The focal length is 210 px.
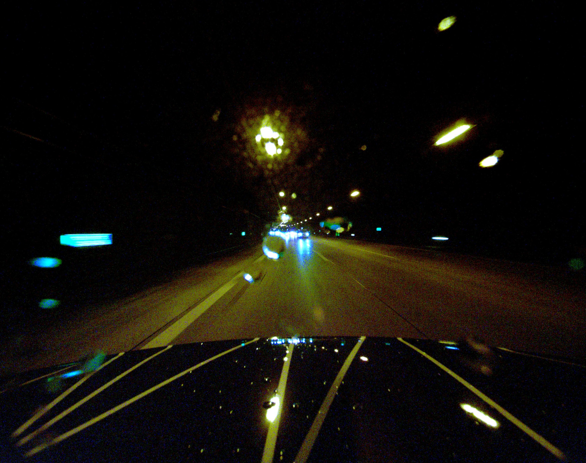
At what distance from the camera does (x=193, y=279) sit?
25.6ft

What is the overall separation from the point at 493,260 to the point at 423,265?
342 cm

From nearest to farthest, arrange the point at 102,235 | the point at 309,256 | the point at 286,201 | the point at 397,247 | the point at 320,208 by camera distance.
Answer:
the point at 102,235 → the point at 309,256 → the point at 397,247 → the point at 286,201 → the point at 320,208

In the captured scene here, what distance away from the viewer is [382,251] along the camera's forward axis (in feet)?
47.2

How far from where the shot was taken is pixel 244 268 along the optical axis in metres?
9.76

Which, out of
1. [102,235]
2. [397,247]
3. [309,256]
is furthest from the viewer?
[397,247]

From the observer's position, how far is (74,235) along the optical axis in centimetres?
528

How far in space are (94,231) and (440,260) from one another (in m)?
13.5

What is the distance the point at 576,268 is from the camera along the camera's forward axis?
681 centimetres

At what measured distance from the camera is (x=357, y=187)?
52.4ft

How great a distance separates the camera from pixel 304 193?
18.7 metres

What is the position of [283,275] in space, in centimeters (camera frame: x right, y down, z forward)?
(-42, 159, 796)

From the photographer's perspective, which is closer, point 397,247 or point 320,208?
point 397,247

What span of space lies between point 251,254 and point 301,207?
16.0 metres

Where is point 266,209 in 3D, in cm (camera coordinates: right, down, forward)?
(-446, -389, 3363)

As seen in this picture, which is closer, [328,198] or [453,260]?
[453,260]

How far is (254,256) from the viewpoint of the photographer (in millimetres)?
14100

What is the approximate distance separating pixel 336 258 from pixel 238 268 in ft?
18.0

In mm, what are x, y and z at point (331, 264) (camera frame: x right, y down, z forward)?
(1809, 1486, 10046)

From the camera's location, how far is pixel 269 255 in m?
15.0

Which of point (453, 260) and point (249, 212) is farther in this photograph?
point (249, 212)

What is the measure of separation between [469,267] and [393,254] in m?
4.56

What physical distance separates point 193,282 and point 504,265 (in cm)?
1195
